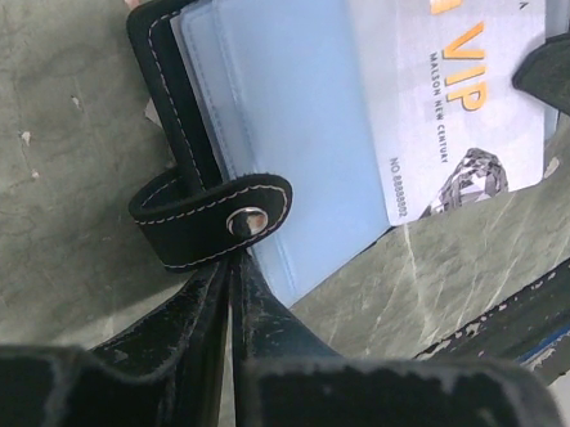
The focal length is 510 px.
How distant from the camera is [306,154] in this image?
0.14 meters

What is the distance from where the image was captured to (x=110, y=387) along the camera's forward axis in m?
0.04

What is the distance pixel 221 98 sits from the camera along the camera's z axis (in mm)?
121

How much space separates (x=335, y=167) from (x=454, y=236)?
9.2 cm

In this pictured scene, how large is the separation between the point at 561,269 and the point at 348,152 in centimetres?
20.4

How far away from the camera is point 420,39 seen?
5.69 inches

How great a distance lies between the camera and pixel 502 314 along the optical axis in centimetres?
27.7

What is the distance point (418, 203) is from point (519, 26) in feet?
0.20

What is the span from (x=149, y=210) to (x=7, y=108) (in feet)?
0.12

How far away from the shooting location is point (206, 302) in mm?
102

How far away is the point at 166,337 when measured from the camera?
0.275ft

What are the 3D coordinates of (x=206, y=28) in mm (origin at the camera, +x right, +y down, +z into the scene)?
(-18, -42, 112)

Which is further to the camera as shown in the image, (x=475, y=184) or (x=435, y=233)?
(x=435, y=233)

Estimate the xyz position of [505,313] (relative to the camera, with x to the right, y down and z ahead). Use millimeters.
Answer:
(117, 53, 278)

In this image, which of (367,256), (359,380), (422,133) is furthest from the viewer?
(367,256)

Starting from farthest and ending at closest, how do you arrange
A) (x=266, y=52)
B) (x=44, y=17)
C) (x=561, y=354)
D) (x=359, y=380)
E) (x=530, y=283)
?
(x=561, y=354) > (x=530, y=283) > (x=266, y=52) > (x=44, y=17) > (x=359, y=380)

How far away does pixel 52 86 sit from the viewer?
10.6 cm

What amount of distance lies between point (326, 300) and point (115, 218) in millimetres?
92

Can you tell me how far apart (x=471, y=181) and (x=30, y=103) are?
0.14m

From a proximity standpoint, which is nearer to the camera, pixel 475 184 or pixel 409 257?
pixel 475 184

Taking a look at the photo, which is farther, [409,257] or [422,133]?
[409,257]

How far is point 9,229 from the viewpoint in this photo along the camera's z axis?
115 millimetres

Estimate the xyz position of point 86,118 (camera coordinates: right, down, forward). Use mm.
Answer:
(-46, -22, 113)
